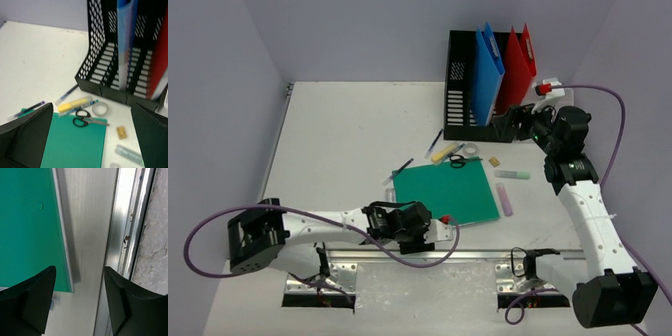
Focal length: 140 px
1. Compute the distance between the fingertips and the green folder at (x=74, y=147). Round it.
Approximately 30 centimetres
2. How far forward until the jaws are level with the tape roll at (x=100, y=109)? Round it.
Approximately 16 centimetres
3. After going 9 centimetres forward, am I still short of the blue folder at (x=125, y=45)? (Y/N)
Y
4. By how much should the gripper move forward to bring its tips level with the file holder at (x=98, y=70)? Round it.
Approximately 31 centimetres
5. I need to center on the yellow highlighter at (x=72, y=104). Shift left or right?
Left
6. Is the file holder at (x=98, y=70) leftward or rightward of the gripper?
Right
7. Along the gripper's pointing direction, would the yellow highlighter at (x=72, y=104) lie beyond a 10 centimetres advance? (Y/N)
Y
